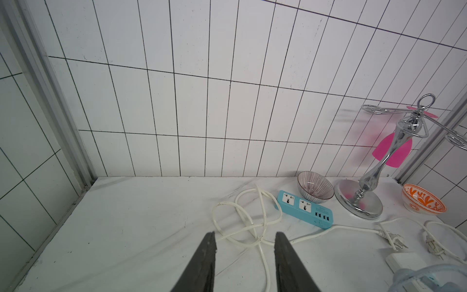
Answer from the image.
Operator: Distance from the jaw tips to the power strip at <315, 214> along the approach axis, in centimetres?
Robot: 26.2
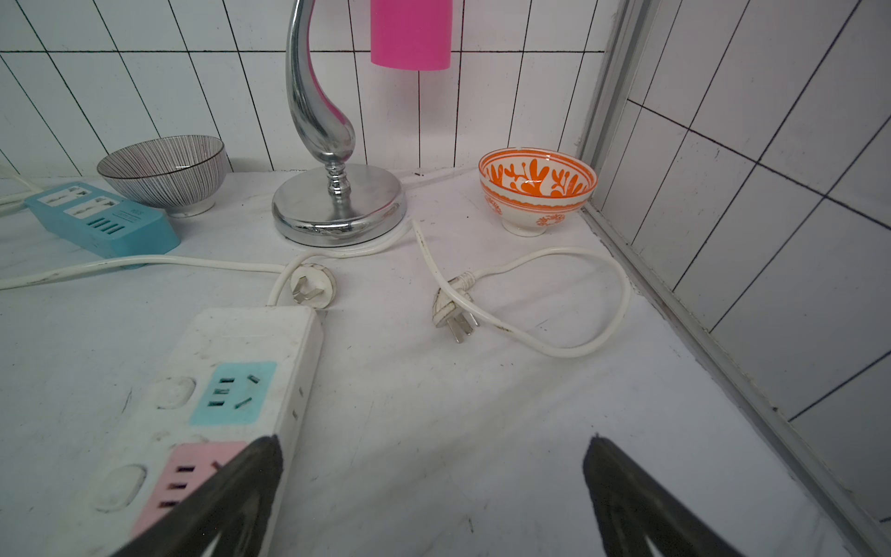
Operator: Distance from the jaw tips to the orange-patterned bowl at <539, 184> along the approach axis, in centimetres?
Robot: 28.9
